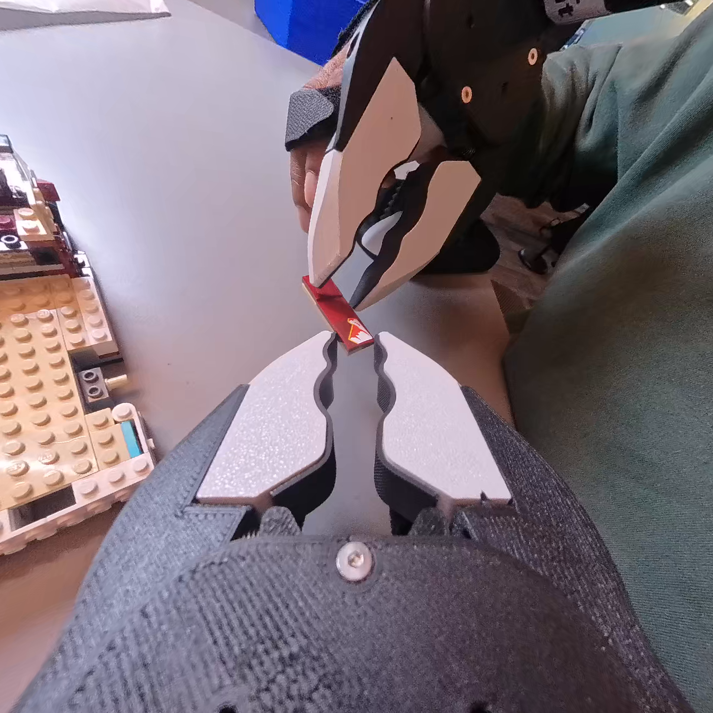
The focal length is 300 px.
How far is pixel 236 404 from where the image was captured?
87 millimetres

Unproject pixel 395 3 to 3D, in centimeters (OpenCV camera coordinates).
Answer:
(1.4, -13.0, 11.0)

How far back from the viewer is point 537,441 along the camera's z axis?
0.216 meters

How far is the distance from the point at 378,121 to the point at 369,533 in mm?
190

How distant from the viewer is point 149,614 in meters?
0.044

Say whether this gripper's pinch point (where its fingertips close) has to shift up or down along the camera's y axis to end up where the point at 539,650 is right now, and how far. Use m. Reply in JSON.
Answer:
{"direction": "down", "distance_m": 0.049}

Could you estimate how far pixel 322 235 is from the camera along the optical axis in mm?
134

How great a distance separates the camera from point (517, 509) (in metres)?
0.062

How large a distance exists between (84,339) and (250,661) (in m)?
0.151

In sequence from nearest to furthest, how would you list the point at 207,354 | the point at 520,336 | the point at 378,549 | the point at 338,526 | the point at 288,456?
the point at 378,549 → the point at 288,456 → the point at 338,526 → the point at 207,354 → the point at 520,336

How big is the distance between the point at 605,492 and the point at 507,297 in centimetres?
25.4

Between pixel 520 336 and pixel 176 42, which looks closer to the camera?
pixel 520 336

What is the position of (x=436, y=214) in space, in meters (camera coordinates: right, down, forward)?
(0.040, -0.071, 0.150)

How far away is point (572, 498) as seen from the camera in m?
0.064

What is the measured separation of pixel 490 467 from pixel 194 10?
0.648 m

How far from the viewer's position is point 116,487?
112 mm

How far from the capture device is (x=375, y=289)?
0.497 feet

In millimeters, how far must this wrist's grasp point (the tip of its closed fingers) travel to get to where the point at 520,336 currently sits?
189

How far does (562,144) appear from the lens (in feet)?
0.956

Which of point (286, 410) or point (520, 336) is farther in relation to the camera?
point (520, 336)

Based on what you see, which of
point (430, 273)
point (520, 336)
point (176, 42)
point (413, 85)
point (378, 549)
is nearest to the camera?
point (378, 549)

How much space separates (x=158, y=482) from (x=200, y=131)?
330mm

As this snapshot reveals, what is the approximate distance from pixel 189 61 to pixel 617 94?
1.421 feet

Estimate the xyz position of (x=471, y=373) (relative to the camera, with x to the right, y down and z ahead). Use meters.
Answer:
(0.093, 0.014, 0.243)

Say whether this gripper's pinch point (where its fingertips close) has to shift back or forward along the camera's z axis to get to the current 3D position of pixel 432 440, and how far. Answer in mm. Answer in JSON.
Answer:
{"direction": "back", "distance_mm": 68}

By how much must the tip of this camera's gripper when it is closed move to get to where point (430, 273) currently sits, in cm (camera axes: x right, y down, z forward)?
(7.3, -7.2, 14.7)
